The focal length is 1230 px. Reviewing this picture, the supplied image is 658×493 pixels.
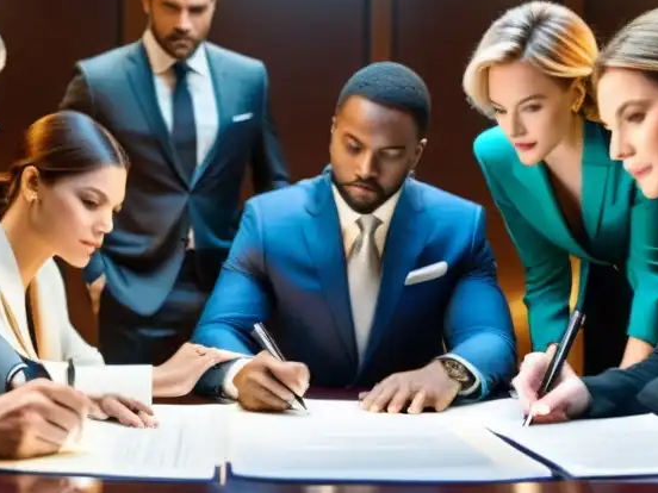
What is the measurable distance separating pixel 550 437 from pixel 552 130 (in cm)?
107

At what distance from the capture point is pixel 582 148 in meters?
2.57

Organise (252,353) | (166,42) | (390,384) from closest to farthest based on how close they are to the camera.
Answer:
(390,384) < (252,353) < (166,42)

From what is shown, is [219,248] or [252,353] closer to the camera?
[252,353]

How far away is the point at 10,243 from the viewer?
2450 millimetres

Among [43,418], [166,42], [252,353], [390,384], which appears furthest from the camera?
[166,42]

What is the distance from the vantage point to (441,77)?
595 centimetres

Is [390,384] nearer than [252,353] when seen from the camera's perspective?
Yes

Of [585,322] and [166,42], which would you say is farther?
[166,42]

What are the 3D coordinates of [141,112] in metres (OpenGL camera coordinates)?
(-0.60, 0.43, -3.87)

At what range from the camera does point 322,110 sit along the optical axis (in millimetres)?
5924

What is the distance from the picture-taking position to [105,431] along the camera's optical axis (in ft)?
5.31

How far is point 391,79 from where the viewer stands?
2.54 metres

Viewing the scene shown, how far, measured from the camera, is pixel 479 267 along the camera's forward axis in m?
2.59

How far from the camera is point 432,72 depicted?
595 cm

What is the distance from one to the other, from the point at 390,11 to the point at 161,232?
241 cm

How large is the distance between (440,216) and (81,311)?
11.0 feet

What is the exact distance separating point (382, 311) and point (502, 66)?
0.58 metres

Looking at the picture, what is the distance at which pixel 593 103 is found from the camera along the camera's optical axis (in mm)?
2597

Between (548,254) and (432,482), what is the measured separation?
1.51 meters

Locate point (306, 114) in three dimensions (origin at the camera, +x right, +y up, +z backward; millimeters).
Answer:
(-107, 637, -5934)

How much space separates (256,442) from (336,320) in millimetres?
981

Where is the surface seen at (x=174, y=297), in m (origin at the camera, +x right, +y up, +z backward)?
(-0.50, -0.16, -3.95)
